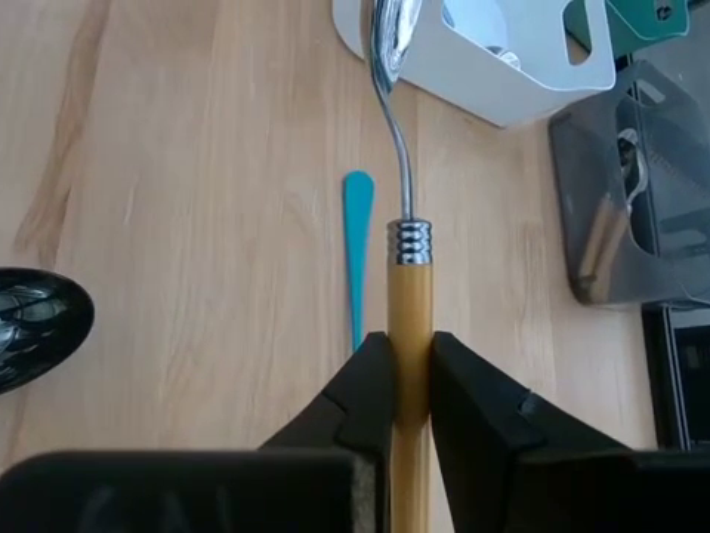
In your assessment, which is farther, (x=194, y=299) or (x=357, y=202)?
(x=357, y=202)

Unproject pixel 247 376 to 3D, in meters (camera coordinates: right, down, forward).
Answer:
(-0.048, 0.049, 0.214)

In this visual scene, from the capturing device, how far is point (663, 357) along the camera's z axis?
44.1 cm

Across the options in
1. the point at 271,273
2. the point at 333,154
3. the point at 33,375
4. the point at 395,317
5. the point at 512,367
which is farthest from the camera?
the point at 512,367

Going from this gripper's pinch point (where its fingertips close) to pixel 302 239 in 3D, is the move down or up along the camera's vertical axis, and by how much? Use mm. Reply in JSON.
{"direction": "up", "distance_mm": 33}

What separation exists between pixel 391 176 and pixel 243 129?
97 millimetres

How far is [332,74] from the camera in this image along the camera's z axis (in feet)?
0.93

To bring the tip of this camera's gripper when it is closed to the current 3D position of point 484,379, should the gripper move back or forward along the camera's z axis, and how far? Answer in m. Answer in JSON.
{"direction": "back", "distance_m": 0.030}

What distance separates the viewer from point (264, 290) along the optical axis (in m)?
0.23

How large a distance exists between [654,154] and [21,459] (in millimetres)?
545

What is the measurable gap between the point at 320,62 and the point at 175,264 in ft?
0.49

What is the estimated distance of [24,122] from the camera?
183mm

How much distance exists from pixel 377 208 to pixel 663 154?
35.1 cm

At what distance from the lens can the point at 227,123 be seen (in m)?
0.23

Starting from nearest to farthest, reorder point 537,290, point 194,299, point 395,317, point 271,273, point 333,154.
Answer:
point 395,317
point 194,299
point 271,273
point 333,154
point 537,290

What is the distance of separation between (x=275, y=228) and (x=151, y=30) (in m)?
0.11

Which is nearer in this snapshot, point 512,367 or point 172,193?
point 172,193

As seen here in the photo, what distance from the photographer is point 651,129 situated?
466mm

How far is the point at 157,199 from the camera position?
0.679 ft

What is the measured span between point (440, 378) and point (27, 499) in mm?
66

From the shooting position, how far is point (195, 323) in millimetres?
206

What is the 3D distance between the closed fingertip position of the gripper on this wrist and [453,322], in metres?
0.20

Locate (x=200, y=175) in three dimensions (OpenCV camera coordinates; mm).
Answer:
(-71, -42, 221)

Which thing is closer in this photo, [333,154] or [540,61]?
[333,154]

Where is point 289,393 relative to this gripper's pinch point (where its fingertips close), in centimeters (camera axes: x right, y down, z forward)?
(-4.3, 4.1, 11.6)

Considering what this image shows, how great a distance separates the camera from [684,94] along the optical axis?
16.98 inches

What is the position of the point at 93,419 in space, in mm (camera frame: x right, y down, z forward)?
(-96, 56, 176)
